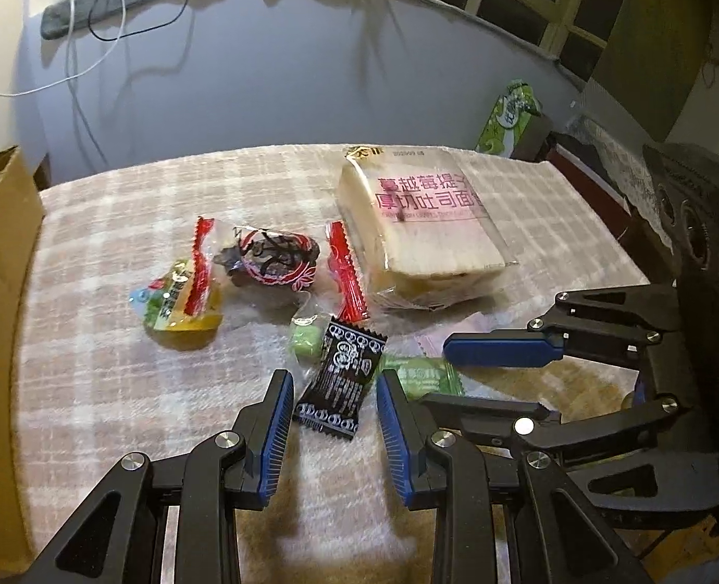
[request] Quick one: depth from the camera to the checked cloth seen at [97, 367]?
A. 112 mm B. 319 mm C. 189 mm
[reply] A. 112 mm
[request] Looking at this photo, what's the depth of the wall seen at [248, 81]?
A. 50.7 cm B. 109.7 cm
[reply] A. 50.7 cm
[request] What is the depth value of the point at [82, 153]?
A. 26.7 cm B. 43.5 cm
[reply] B. 43.5 cm
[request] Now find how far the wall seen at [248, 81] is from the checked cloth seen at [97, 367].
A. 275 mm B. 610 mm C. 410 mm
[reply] B. 610 mm
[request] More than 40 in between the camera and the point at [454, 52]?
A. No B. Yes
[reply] A. No
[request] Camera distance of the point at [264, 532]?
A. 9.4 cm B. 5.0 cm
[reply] A. 9.4 cm
